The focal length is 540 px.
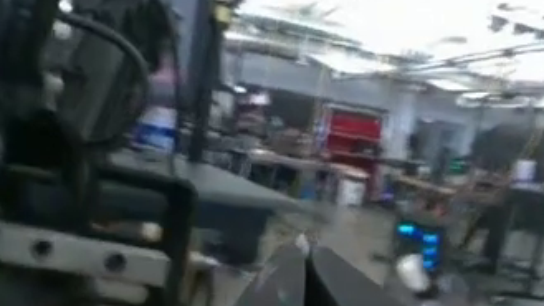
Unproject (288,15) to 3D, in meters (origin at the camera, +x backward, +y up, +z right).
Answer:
(-4.594, 1.162, 0.136)

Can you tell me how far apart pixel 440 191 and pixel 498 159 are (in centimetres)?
52.9

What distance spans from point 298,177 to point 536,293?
205.9 cm

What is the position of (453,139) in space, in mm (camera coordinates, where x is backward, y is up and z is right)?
(-4547, 108, 1521)

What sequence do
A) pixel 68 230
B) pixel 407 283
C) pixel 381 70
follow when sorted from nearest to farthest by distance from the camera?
pixel 68 230 → pixel 407 283 → pixel 381 70

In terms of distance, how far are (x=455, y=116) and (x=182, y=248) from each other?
183.24 inches

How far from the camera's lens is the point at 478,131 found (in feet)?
14.776

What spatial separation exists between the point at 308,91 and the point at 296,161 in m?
0.603

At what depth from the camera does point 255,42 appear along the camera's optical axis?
15.098 feet

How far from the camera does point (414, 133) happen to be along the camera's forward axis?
4.594 m

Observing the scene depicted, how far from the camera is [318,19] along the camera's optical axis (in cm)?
458.7

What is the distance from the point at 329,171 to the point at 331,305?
455.7 centimetres

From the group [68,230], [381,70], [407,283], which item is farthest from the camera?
[381,70]

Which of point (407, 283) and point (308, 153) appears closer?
point (407, 283)

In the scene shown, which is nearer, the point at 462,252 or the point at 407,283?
the point at 407,283

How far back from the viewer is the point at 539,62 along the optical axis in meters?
4.389

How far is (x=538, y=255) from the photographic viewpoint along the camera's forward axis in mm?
4294

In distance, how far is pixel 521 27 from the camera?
4432 mm

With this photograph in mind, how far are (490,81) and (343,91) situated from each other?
120.1cm

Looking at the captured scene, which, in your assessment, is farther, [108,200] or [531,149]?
[531,149]

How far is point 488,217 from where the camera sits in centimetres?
429.1

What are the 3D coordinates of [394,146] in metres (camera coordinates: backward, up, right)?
(-4.599, 0.053, 1.036)

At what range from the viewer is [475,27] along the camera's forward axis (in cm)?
447.9
